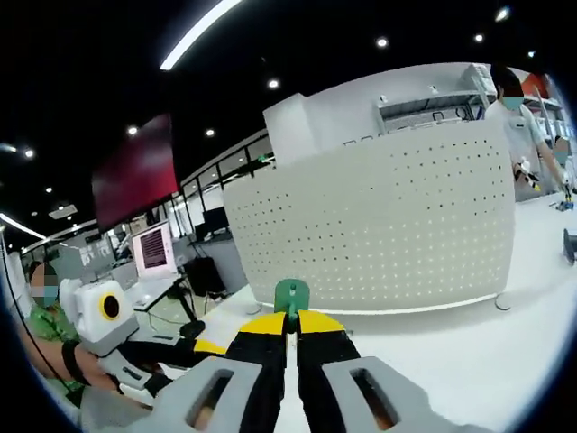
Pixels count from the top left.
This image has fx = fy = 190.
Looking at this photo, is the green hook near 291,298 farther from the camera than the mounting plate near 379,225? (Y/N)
N
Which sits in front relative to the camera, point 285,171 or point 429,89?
point 285,171
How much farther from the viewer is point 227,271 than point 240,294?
approximately 1.70 m
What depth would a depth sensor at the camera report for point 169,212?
approximately 5.65 m
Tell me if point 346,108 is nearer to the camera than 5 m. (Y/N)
Y
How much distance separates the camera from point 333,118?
approximately 2.52 m
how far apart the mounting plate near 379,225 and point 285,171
approximately 0.23 m
